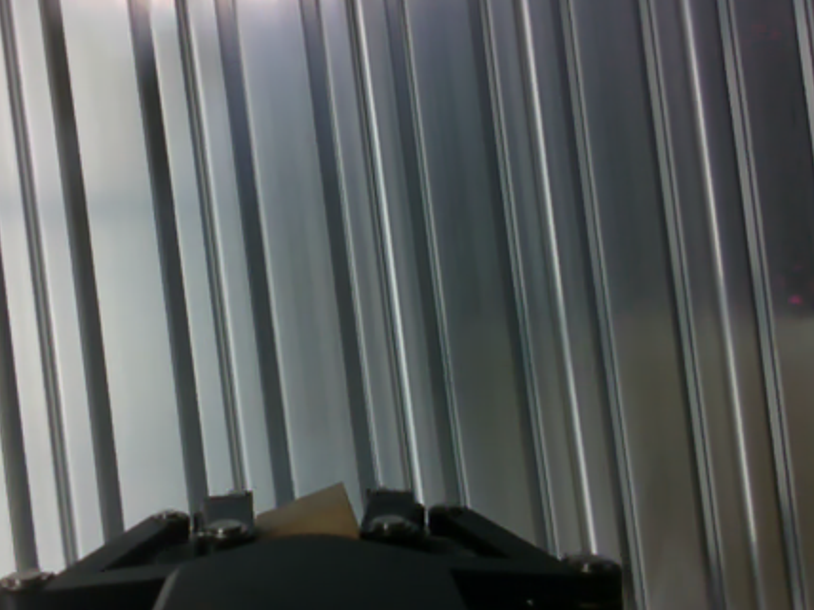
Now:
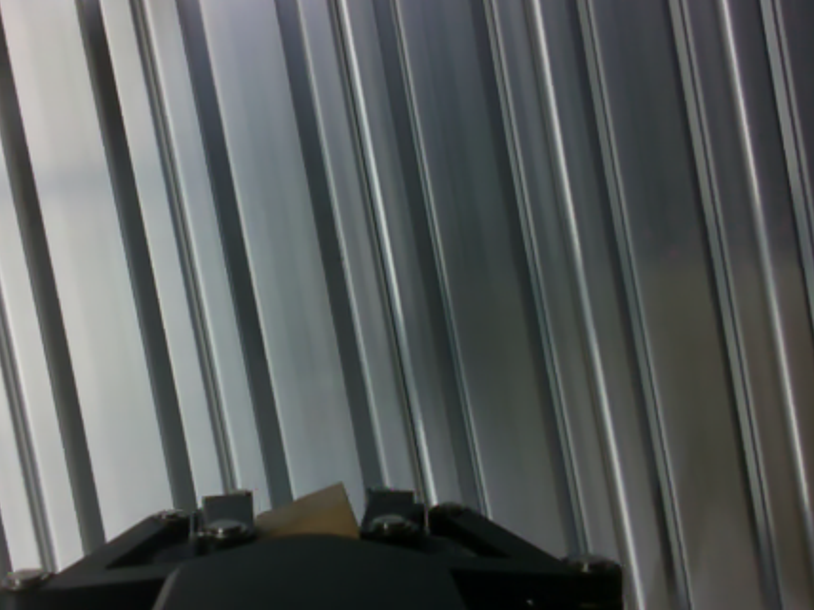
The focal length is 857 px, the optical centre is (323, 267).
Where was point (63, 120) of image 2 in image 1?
[114, 156]
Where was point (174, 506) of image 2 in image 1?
[186, 506]
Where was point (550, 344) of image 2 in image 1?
[532, 377]
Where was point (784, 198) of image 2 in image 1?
[741, 259]
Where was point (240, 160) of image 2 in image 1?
[268, 199]
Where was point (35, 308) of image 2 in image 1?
[77, 321]
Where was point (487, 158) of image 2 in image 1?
[485, 210]
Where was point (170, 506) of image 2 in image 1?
[181, 506]
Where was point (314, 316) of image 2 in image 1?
[325, 341]
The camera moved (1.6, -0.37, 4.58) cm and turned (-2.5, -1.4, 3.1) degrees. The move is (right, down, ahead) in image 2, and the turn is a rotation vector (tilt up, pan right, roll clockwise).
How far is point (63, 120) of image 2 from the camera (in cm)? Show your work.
Same point in image 1: (114, 156)
Lens distortion: small
Corrected for the turn = (114, 156) rotated by (2.5, 1.4, -3.1) degrees = (128, 129)
Disparity in x = 128 − 63 = 65 px
Pixels from centre = 128 − 323 = -195 px
Depth = (focal length × move right − pixels from centre × move ahead) ÷ disparity = (857 × 1.6 − (-195) × 4.58) ÷ 65 = (1371.2 − (-893.1)) ÷ 65 = 2264.3 ÷ 65 = 34.8 cm
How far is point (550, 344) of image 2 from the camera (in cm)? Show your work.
Same point in image 1: (532, 377)
Lens distortion: small
Corrected for the turn = (532, 377) rotated by (2.5, 1.4, -3.1) degrees = (558, 328)
Disparity in y = 328 − 344 = -16 px
Pixels from centre = 328 − 267 = 61 px
Depth = (focal length × move down − pixels from centre × move ahead) ÷ disparity = (857 × (-0.37) − 61 × 4.58) ÷ (-16) = (-317.09 − 279.38) ÷ (-16) = -596.47 ÷ (-16) = 37.3 cm
